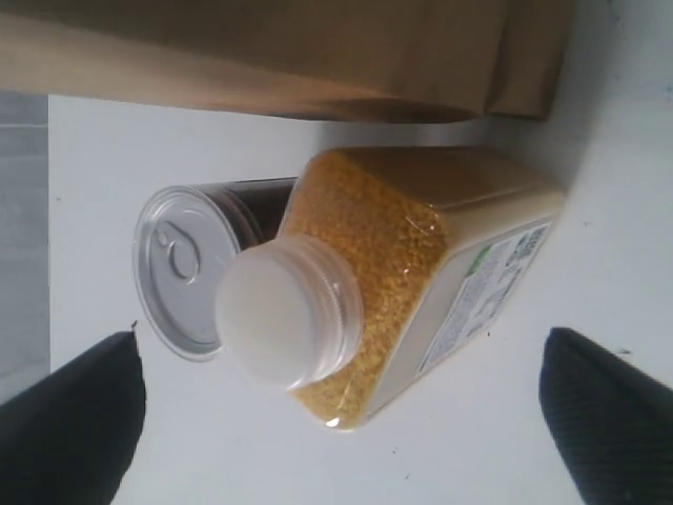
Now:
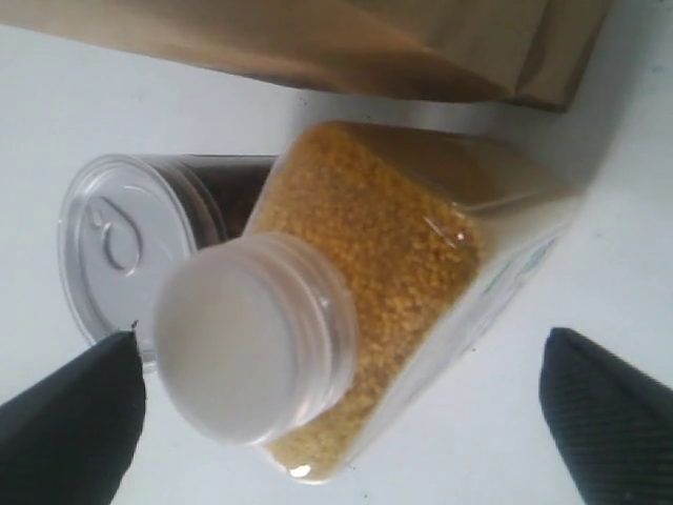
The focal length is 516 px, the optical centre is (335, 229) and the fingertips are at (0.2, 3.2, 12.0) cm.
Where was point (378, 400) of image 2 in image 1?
[385, 359]
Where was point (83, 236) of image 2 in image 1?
[152, 253]
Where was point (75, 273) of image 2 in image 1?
[147, 283]
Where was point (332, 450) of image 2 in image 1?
[355, 402]
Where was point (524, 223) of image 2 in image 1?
[493, 217]
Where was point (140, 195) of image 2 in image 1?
[196, 217]
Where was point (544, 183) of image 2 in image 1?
[525, 182]
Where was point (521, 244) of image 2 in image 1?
[491, 232]
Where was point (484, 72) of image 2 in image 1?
[446, 101]
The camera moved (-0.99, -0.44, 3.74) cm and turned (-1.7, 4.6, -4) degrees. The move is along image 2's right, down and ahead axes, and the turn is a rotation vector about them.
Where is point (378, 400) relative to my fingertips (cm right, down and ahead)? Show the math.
Same point in image 1: (385, 359)
Lens distortion: small
With the camera's turn undone = (385, 359) rotated by (1.7, -4.6, 4) degrees = (335, 344)
Parallax in y = 344 - 400 = -56 px
Pixels from centre = 344 - 229 = 115 px
Depth = (focal length * move down - pixels from centre * move ahead) / parallax = (516 * (-0.44) - 115 * 3.74) / (-56) = (-227.04 - 430.1) / (-56) = -657.14 / (-56) = 11.7 cm
Right of the camera = (x - centre x) * depth / focal length = (378 - 335) * 11.7 / 516 = 1.0 cm
Down from the camera = (y - centre y) * depth / focal length = (400 - 229) * 11.7 / 516 = 3.9 cm
Offset = (right, down, depth) - fingertips = (1.0, 3.9, 11.7) - (0.2, 3.2, 12.0) = (0.8, 0.7, -0.3) cm
Between the fingers? yes
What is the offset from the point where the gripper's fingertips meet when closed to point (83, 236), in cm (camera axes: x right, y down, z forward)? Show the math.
Same point in image 1: (152, 253)
Lens distortion: small
With the camera's turn undone = (152, 253) rotated by (1.7, -4.6, 4) degrees = (103, 224)
Parallax in x = 103 - 83 = 20 px
Pixels from centre = 103 - 335 = -232 px
Depth = (focal length * move right - pixels from centre * move ahead) / parallax = (516 * (-0.99) - (-232) * 3.74) / 20 = (-510.84 - (-867.68)) / 20 = 356.84 / 20 = 17.8 cm
Right of the camera = (x - centre x) * depth / focal length = (83 - 335) * 17.8 / 516 = -8.7 cm
Down from the camera = (y - centre y) * depth / focal length = (236 - 229) * 17.8 / 516 = 0.2 cm
Offset = (right, down, depth) - fingertips = (-8.7, 0.2, 17.8) - (0.2, 3.2, 12.0) = (-8.9, -3.0, 5.8) cm
Between the fingers? no
